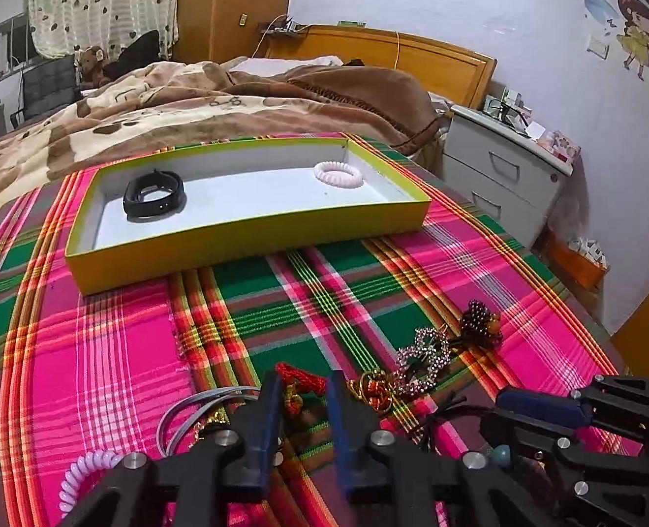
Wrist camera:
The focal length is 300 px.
Question: Depth to the point at [305, 356], please. Report lengths in cm. A rough figure will do. Spell it out.
Answer: fifteen centimetres

Question: From where this photo was taken, how far away is the point at [81, 493]? Report lengths in cm. A rough figure will do. Spell it out.
Answer: seven centimetres

Question: distance from camera to the point at [509, 160]? Report lengths in cm. A rough figure will do. Spell it out.
Answer: seventy-three centimetres

Question: For the log: distance between the point at [171, 397] and the point at [305, 356]? Report lengths in cm. A rough figure will do. Spell it out.
Answer: seven centimetres

Question: How far away does the point at [171, 397] sit from the point where this was shot? Report lengths in cm. A rough figure will do. Spell it out.
Answer: twelve centimetres

Question: The point at [468, 371]: less than 10 centimetres from camera?
Answer: no

Question: The point at [395, 227] — depth? Report lengths in cm. A rough figure will do. Spell it out.
Answer: twenty-five centimetres

Question: Compute the depth of the point at [440, 336] in camera coordinates. Report lengths in cm. A rough figure will do. Spell it out.
Answer: seventeen centimetres

